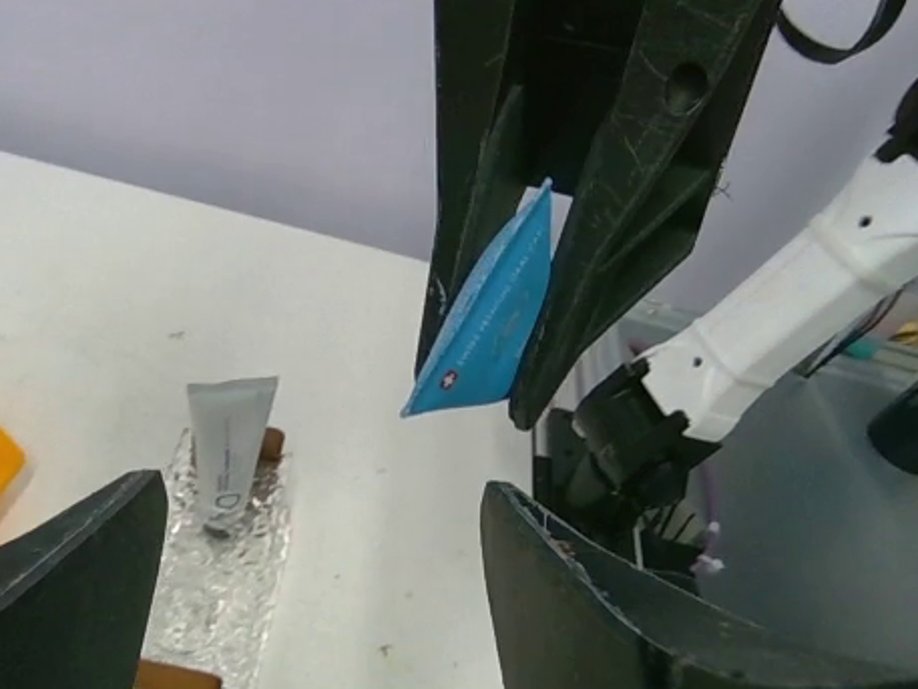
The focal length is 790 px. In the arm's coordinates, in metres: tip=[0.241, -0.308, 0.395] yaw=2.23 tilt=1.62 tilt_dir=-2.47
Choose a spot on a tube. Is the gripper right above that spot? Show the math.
Tube: at (232, 410)
Where the gripper would land: below the image
Offset right in the image ≈ -0.019 m
Offset up in the image ≈ 0.201 m
Image right, in the arm's axes = (cos(yaw), sin(yaw)) = (cos(2.23), sin(2.23)) = (-0.612, 0.790)
Image up, in the arm's axes = (-sin(yaw), cos(yaw)) = (-0.790, -0.612)
Move = offset right * image right + offset up * image up = -0.019 * (-0.612, 0.790) + 0.201 * (-0.790, -0.612) = (-0.147, -0.138) m
Goal = tip + move = (0.241, -0.308) + (-0.147, -0.138) = (0.094, -0.446) m
Length of the move = sqrt((-0.147)^2 + (-0.138)^2) = 0.202 m
Lined up (within 0.02 m)? 0.202 >= 0.02, so no
